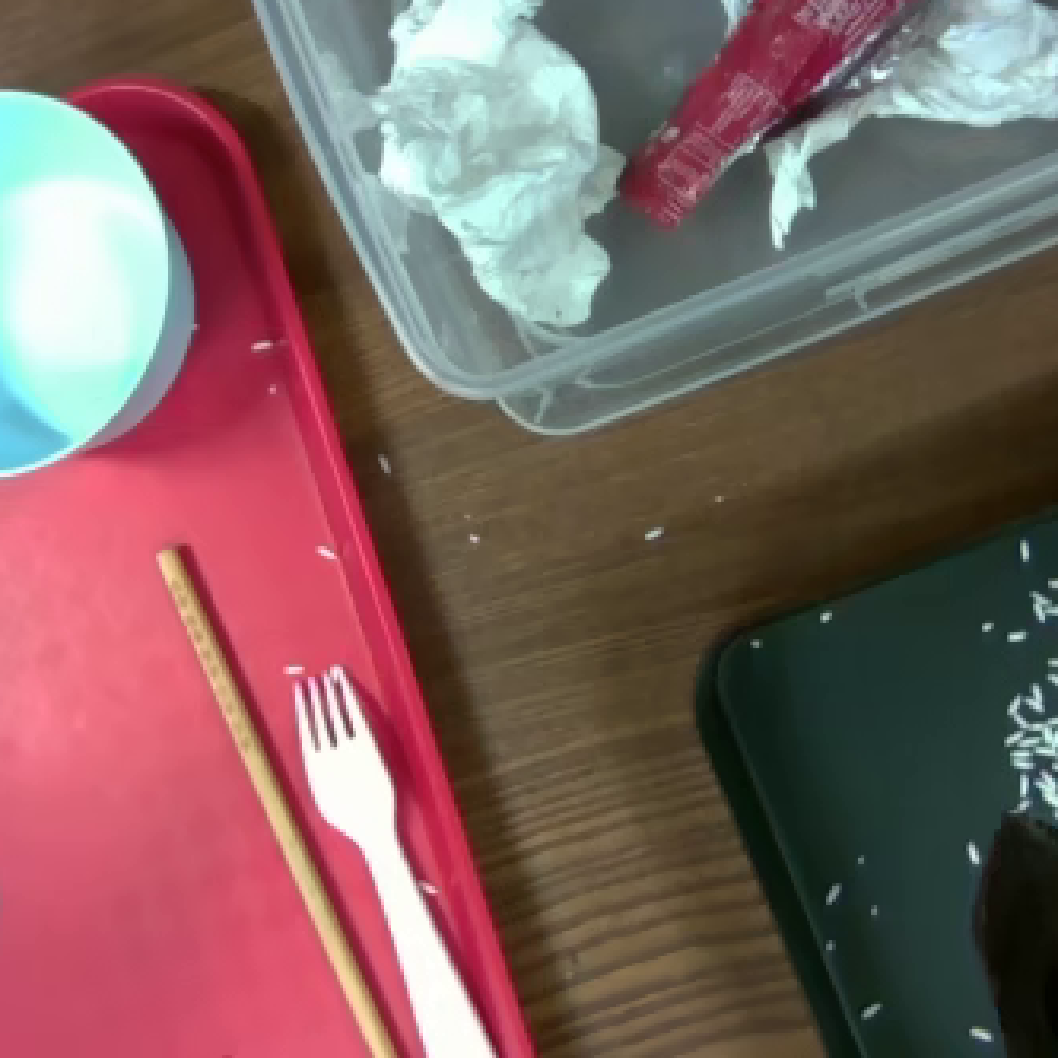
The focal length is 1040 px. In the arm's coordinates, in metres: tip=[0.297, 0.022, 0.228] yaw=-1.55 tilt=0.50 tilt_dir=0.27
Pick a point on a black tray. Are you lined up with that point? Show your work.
Black tray: pixel (856, 725)
Going straight down, the gripper lands at: (582, 631)
Offset right in the picture ≈ 0.083 m
Offset up in the picture ≈ -0.027 m
Picture right, in the arm's axes = (cos(yaw), sin(yaw)) = (cos(-1.55), sin(-1.55)) = (0.021, -1.000)
Picture up, in the arm's axes = (-sin(yaw), cos(yaw)) = (1.000, 0.021)
Move = offset right × picture right + offset up × picture up = 0.083 × (0.021, -1.000) + (-0.027) × (1.000, 0.021) = (-0.025, -0.084) m
New position = tip + move = (0.297, 0.022) + (-0.025, -0.084) = (0.272, -0.062) m
Length of the move = √((-0.025)² + (-0.084)²) = 0.088 m
Lined up (within 0.02 m)? 0.088 ≥ 0.02, so no
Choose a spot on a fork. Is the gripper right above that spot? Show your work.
Fork: pixel (341, 754)
Going straight down, the gripper lands at: (582, 631)
Offset right in the picture ≈ -0.077 m
Offset up in the picture ≈ -0.040 m
Picture right, in the arm's axes = (cos(yaw), sin(yaw)) = (cos(-1.55), sin(-1.55)) = (0.021, -1.000)
Picture up, in the arm's axes = (-sin(yaw), cos(yaw)) = (1.000, 0.021)
Move = offset right × picture right + offset up × picture up = -0.077 × (0.021, -1.000) + (-0.040) × (1.000, 0.021) = (-0.042, 0.076) m
New position = tip + move = (0.297, 0.022) + (-0.042, 0.076) = (0.255, 0.098) m
Length of the move = √((-0.042)² + 0.076²) = 0.087 m
Lined up (within 0.02 m)? 0.087 ≥ 0.02, so no
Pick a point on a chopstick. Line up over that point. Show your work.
Chopstick: pixel (271, 792)
Going straight down, the gripper lands at: (582, 631)
Offset right in the picture ≈ -0.101 m
Offset up in the picture ≈ -0.055 m
Picture right, in the arm's axes = (cos(yaw), sin(yaw)) = (cos(-1.55), sin(-1.55)) = (0.021, -1.000)
Picture up, in the arm's axes = (-sin(yaw), cos(yaw)) = (1.000, 0.021)
Move = offset right × picture right + offset up × picture up = -0.101 × (0.021, -1.000) + (-0.055) × (1.000, 0.021) = (-0.057, 0.100) m
New position = tip + move = (0.297, 0.022) + (-0.057, 0.100) = (0.240, 0.122) m
Length of the move = √((-0.057)² + 0.100²) = 0.115 m
Lined up already (within 0.02 m)? 0.115 ≥ 0.02, so no
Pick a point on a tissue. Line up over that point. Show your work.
Tissue: pixel (497, 163)
Going straight down, the gripper lands at: (582, 631)
Offset right in the picture ≈ -0.023 m
Offset up in the picture ≈ 0.137 m
Picture right, in the arm's axes = (cos(yaw), sin(yaw)) = (cos(-1.55), sin(-1.55)) = (0.021, -1.000)
Picture up, in the arm's axes = (-sin(yaw), cos(yaw)) = (1.000, 0.021)
Move = offset right × picture right + offset up × picture up = -0.023 × (0.021, -1.000) + 0.137 × (1.000, 0.021) = (0.137, 0.026) m
New position = tip + move = (0.297, 0.022) + (0.137, 0.026) = (0.434, 0.048) m
Length of the move = √(0.137² + 0.026²) = 0.139 m
Lined up already (within 0.02 m)? 0.139 ≥ 0.02, so no
